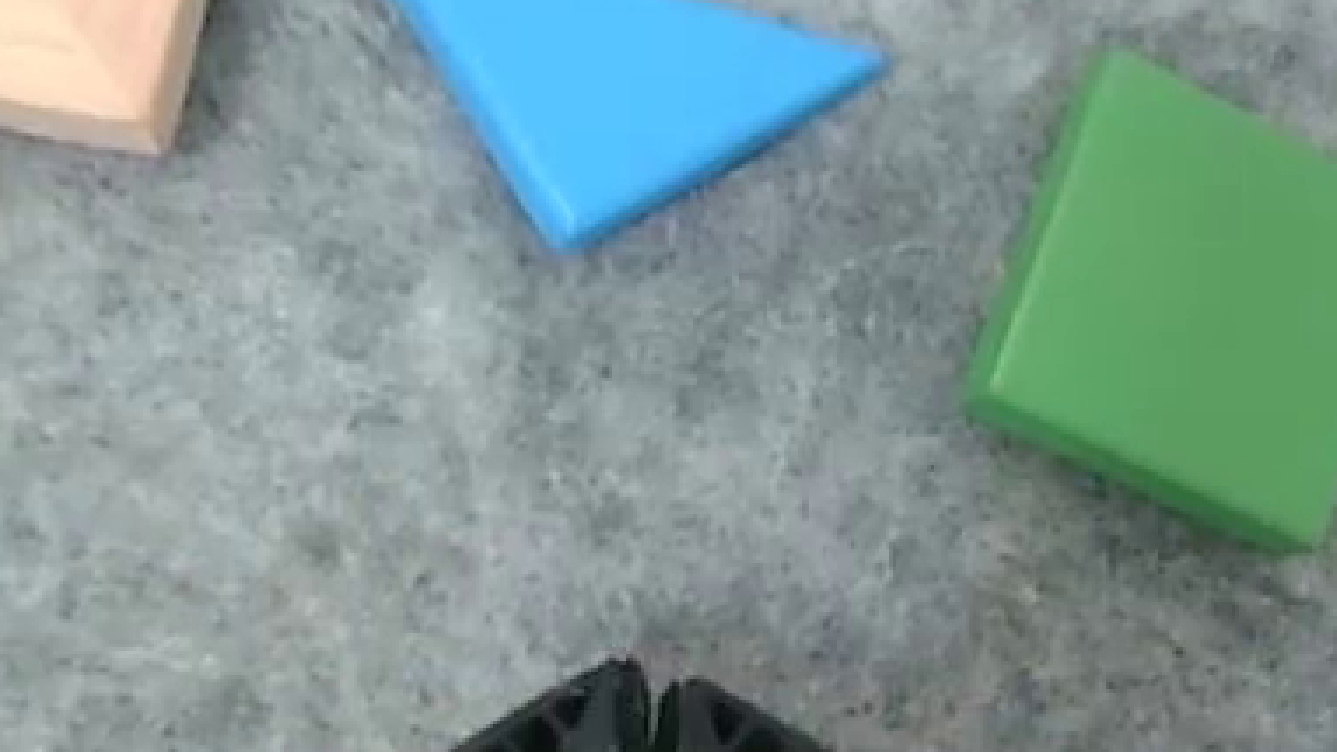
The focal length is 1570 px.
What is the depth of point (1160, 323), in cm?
14.3
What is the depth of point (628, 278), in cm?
14.4
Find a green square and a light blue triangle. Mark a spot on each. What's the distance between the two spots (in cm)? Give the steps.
Green square: at (1202, 299), depth ≈ 14.4 cm
Light blue triangle: at (610, 89), depth ≈ 13.7 cm
Difference across the image ≈ 5.6 cm
Depth difference = 14.4 − 13.7 = 0.7 cm
Distance = √(difference across the image² + depth difference²) = √(5.6² + 0.7²) = 5.6 cm
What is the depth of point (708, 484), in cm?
14.3
